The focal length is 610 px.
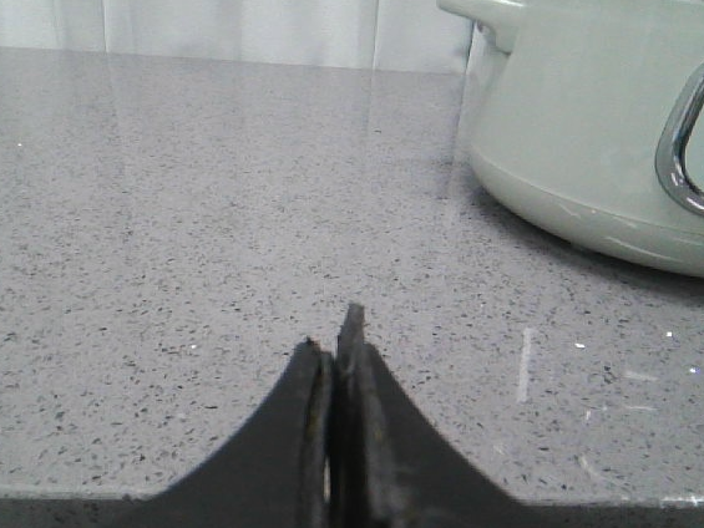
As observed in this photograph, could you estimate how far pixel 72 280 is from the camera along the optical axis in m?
0.277

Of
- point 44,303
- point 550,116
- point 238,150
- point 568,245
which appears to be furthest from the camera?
point 238,150

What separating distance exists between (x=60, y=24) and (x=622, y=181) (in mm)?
675

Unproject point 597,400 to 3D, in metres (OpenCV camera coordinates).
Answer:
(0.090, 0.050, 0.228)

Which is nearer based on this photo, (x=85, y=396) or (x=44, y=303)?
(x=85, y=396)

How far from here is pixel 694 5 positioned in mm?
248

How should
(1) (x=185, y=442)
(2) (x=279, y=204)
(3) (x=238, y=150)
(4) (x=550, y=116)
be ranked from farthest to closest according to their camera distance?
(3) (x=238, y=150) > (2) (x=279, y=204) > (4) (x=550, y=116) > (1) (x=185, y=442)

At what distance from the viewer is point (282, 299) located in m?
0.274

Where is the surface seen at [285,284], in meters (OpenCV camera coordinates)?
(-0.031, 0.010, 0.285)

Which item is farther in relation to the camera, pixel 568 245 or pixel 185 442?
pixel 568 245

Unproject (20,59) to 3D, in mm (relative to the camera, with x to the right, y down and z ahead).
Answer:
(-368, -228, 673)

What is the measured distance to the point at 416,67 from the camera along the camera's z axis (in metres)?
0.749

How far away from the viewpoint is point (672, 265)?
0.295 meters

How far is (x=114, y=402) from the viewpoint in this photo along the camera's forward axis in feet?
0.689

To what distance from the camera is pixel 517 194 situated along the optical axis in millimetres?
329

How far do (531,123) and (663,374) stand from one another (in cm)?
13.6

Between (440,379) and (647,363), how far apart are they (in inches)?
3.44

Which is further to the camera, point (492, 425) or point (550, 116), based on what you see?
point (550, 116)

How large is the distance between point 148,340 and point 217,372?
1.38 inches

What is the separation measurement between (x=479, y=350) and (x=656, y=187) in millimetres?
112

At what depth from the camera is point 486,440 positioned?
0.207 meters

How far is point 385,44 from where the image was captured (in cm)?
73.3

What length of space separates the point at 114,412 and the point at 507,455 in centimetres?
13.1
